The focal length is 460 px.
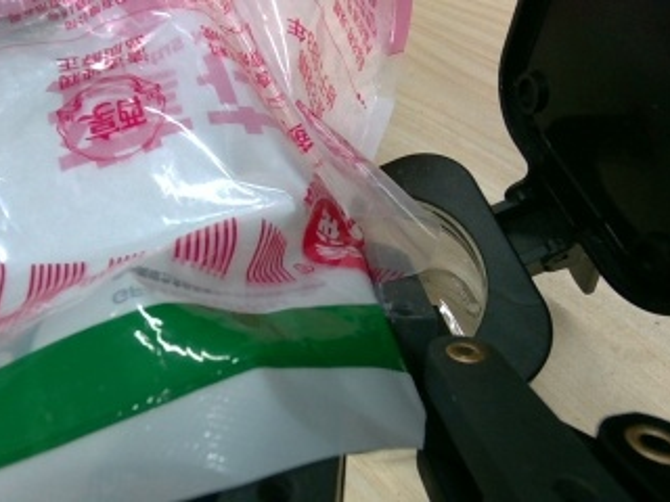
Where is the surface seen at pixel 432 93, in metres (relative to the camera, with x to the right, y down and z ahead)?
(0.054, -0.087, 0.252)

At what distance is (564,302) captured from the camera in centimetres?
18.7

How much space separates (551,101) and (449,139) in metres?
0.129

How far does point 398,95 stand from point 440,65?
29mm

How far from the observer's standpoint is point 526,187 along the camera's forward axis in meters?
0.122

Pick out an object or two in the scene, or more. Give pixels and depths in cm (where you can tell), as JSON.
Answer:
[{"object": "black round lid", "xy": [643, 147], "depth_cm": 8.7}, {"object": "bag", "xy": [141, 312]}]

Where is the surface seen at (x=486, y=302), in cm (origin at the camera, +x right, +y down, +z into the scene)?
(3.8, 1.3, 11.5)

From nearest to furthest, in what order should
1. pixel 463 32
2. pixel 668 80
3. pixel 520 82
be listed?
pixel 668 80
pixel 520 82
pixel 463 32

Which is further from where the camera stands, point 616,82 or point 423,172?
point 423,172

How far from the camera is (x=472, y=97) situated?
0.243 m

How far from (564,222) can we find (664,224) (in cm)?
2.7

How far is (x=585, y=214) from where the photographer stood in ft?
0.351

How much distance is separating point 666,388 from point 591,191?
0.346 feet

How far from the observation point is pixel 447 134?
0.779ft

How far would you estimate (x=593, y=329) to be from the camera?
0.180 m

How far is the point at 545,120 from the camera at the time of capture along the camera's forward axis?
0.113 metres

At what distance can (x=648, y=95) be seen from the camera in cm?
8.3

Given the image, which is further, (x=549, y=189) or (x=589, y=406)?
(x=589, y=406)
